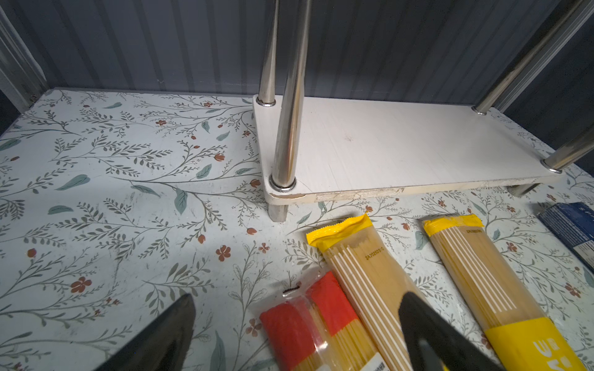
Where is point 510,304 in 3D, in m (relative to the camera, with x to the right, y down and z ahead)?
(0.229, 0.121, 0.224)

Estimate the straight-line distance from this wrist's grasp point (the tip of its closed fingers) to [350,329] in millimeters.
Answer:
127

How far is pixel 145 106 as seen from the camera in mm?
377

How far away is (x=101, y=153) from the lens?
0.29 metres

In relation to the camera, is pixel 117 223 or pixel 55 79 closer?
pixel 117 223

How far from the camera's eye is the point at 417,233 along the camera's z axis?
30.0 cm

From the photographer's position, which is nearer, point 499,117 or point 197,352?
point 197,352

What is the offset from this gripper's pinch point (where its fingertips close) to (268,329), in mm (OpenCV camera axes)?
(-25, 70, 92)

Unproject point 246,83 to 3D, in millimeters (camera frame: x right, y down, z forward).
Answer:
(-118, -220, 483)

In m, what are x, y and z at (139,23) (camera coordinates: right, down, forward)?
(-0.278, -0.266, 0.368)

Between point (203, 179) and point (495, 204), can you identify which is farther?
point (495, 204)

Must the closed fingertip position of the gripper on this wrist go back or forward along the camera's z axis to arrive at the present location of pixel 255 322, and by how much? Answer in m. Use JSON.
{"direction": "forward", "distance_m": 0.107}

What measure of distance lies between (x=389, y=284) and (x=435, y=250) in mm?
118

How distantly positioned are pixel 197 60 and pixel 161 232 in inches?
13.67

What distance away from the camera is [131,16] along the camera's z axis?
1.175 feet

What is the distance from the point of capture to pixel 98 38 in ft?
1.21

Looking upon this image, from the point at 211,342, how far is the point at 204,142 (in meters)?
0.26

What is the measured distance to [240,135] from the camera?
370mm

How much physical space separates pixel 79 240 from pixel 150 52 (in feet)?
1.14

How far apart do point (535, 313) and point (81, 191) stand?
21.10 inches

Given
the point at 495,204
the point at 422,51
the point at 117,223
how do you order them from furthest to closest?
the point at 422,51 > the point at 495,204 > the point at 117,223

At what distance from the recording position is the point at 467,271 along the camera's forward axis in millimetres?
250

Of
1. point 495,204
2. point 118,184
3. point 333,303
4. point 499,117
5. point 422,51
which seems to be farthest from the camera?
point 499,117

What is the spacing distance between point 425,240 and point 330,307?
0.608 feet

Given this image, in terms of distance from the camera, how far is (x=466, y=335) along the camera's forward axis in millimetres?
226

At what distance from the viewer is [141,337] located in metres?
0.07

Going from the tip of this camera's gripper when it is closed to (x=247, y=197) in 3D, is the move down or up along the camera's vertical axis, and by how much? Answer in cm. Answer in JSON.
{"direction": "up", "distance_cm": 3.4}
